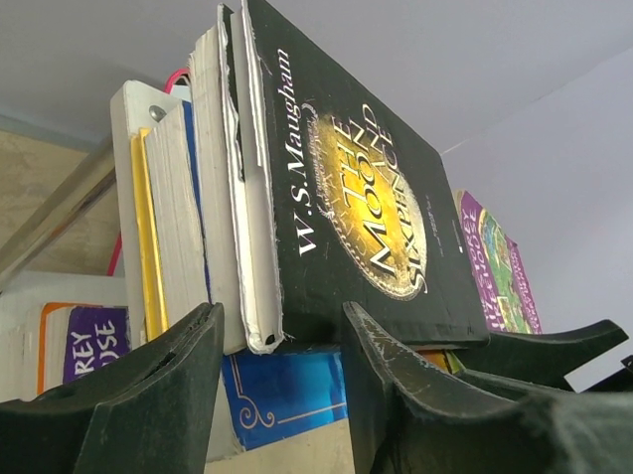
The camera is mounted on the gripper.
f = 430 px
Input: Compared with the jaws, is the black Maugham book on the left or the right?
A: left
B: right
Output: B
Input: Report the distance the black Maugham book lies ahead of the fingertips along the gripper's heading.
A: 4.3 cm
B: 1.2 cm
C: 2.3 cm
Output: A
